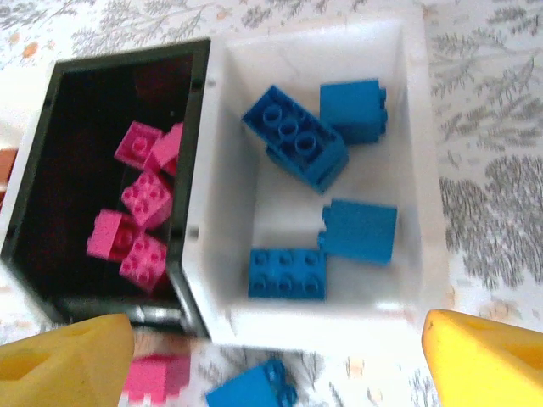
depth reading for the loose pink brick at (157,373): 7.9 in
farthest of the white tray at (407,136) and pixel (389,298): Pixel (389,298)
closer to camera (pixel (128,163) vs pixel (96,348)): Pixel (96,348)
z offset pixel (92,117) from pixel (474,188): 1.4 in
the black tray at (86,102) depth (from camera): 9.6 in
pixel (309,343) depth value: 7.1 in
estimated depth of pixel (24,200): 8.0 in
